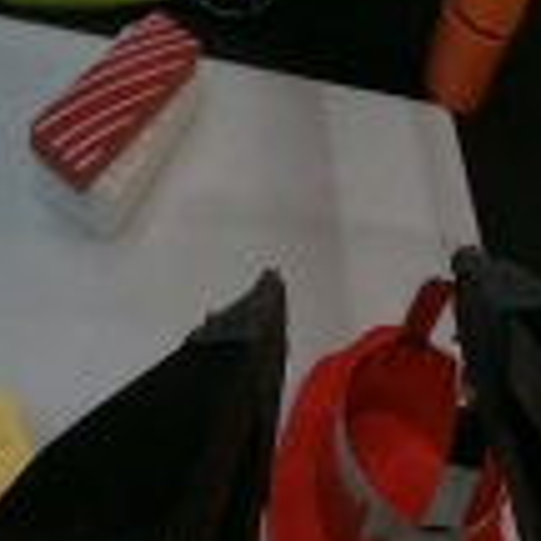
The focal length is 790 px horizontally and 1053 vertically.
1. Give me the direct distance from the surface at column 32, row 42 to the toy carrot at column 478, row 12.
20.9 cm
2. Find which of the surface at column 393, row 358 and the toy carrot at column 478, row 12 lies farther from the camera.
The toy carrot at column 478, row 12
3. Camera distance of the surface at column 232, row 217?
33.5 cm
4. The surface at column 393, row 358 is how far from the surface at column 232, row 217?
9.5 cm
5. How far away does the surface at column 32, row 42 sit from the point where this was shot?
35.7 cm
